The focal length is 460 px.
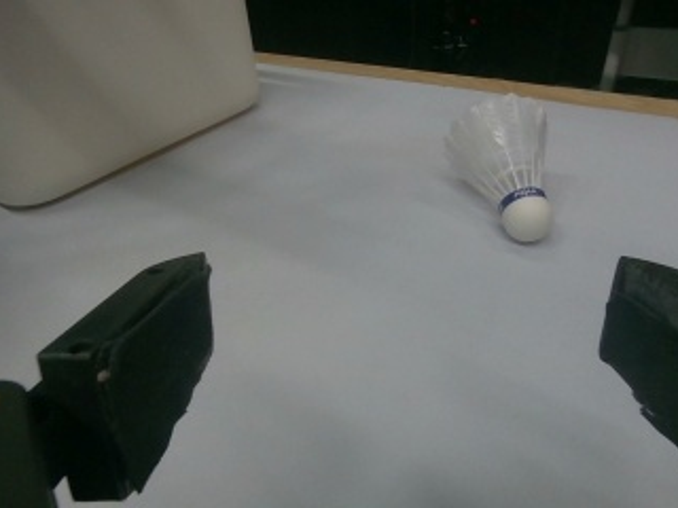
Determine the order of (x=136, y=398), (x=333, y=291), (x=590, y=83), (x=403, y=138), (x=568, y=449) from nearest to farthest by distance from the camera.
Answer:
1. (x=136, y=398)
2. (x=568, y=449)
3. (x=333, y=291)
4. (x=403, y=138)
5. (x=590, y=83)

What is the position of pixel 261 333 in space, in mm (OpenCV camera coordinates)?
(-36, 37, 215)

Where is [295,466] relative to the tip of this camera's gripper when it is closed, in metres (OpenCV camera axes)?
(-0.029, 0.067, 0.051)

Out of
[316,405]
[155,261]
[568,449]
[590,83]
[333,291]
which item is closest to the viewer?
[568,449]

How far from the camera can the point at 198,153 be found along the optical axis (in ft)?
1.23

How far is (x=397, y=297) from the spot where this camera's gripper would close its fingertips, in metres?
0.11

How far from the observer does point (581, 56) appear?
1.51 metres

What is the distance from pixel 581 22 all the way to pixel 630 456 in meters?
1.69

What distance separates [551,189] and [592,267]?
7.6cm

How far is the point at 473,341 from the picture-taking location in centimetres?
19.7

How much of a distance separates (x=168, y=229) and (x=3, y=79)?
0.13 m

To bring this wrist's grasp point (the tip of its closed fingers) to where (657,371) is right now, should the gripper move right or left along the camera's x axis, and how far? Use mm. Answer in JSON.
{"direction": "right", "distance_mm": 38}

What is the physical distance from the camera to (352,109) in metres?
0.42

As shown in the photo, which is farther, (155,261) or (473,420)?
(155,261)

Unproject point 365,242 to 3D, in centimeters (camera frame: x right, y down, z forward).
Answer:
(1.5, -0.7, 26.1)

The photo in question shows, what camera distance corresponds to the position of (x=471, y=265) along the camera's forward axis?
0.24 m

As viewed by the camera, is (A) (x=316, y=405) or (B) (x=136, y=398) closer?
(B) (x=136, y=398)

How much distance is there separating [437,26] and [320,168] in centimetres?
160.3

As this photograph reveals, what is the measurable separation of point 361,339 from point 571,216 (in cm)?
14.8

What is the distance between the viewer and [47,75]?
0.29m

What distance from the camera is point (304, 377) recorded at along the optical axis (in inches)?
7.59

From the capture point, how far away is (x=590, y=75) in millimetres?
1525

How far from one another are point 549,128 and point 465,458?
0.29m

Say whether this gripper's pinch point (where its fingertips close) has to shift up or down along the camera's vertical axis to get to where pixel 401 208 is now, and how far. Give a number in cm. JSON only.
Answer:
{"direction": "up", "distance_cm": 3.7}

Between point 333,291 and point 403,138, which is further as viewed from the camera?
point 403,138

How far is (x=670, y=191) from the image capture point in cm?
26.9

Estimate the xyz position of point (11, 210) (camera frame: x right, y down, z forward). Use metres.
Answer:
(-0.229, -0.031, 0.330)
